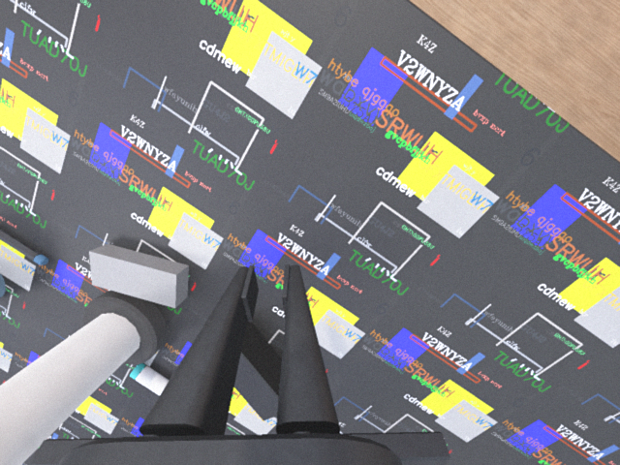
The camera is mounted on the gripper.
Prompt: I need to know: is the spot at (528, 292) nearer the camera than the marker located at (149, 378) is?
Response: Yes.

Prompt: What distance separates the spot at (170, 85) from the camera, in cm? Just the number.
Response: 22.0

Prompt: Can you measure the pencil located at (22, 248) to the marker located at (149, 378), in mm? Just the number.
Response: 200

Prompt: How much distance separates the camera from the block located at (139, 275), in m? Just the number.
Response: 0.262

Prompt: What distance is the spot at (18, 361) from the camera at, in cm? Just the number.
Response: 36.9

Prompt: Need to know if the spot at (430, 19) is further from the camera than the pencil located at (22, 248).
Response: No.

